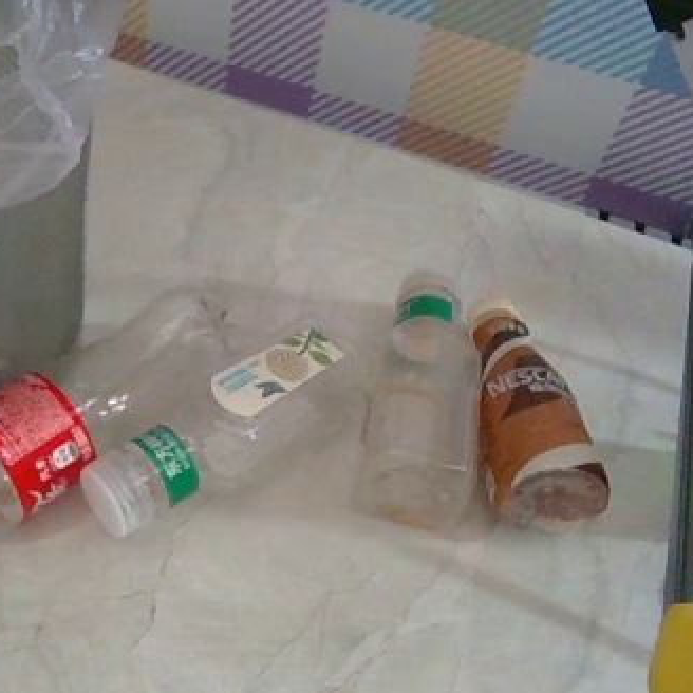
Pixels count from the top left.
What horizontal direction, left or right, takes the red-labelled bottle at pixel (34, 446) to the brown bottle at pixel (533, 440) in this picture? right
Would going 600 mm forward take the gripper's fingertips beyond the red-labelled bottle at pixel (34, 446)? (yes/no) yes
